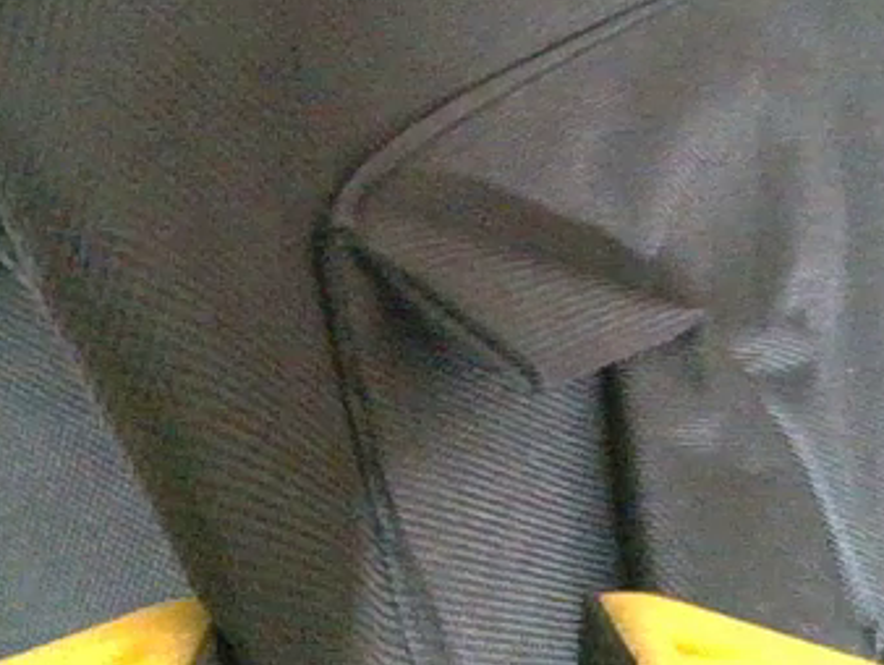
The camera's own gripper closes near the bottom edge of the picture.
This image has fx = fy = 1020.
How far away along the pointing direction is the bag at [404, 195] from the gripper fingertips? 4.4cm
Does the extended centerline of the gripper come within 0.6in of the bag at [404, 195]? No
